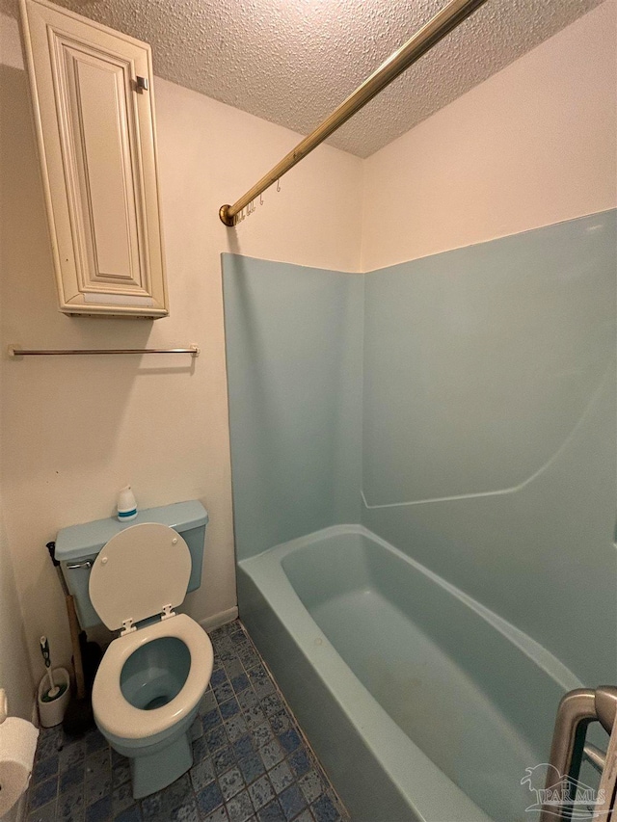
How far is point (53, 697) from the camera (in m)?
1.298
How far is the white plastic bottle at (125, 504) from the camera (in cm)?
136.1
